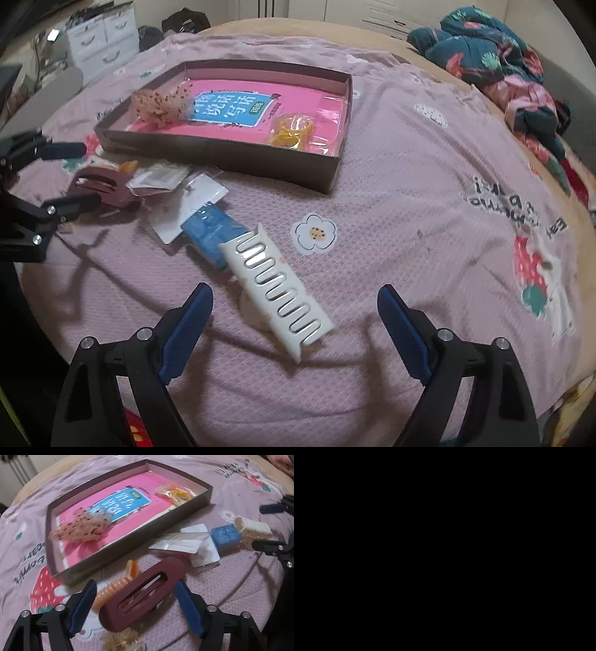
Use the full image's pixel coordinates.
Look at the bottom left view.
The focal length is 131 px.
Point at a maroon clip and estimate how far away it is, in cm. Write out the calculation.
Position in the image: (142, 595)
Endpoints: (131, 580), (153, 608)
Size in pixels = sqrt((153 - 131)**2 + (608 - 580)**2) = 36 px
Physical size ~ 3.4 cm
Distance = focal length * physical size / size in pixels = 131 * 3.4 / 36 = 12.4 cm
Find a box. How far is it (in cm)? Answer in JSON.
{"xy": [101, 561], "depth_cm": 16.6}
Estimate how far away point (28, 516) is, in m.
0.310
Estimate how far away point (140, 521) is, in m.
0.220
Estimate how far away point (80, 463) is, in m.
0.493
